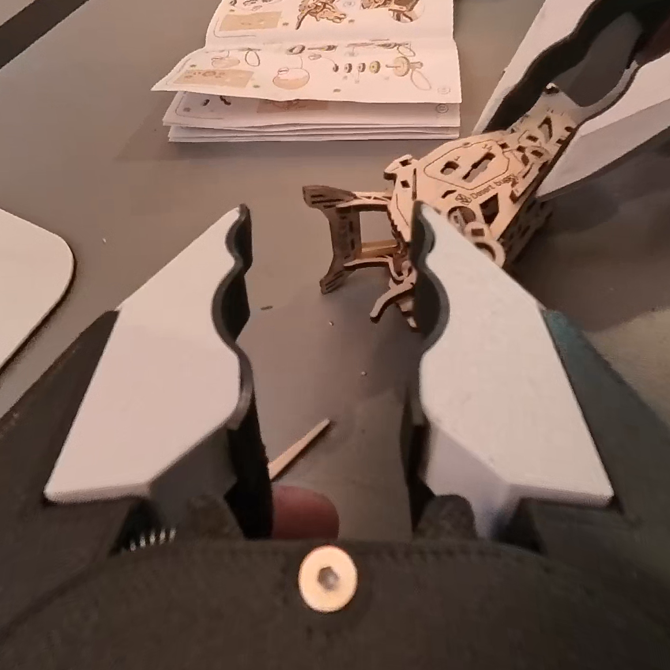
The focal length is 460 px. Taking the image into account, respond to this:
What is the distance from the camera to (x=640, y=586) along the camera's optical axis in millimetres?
58

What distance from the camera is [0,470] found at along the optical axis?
6.8 centimetres

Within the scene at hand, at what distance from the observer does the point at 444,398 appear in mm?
77

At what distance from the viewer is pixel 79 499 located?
0.065 metres

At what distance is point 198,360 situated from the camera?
8.2 centimetres

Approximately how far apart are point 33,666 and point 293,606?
0.024m

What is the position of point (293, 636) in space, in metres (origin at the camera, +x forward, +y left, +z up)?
(0.051, 0.004, -0.028)

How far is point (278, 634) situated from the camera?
0.051m

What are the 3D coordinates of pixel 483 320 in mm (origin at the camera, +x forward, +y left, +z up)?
(90, -29, 4)

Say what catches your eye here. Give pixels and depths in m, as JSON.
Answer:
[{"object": "loose stick", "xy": [297, 445], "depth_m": 0.180}]

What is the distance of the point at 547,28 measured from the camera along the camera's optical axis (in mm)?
156

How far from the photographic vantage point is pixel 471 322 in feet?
0.293
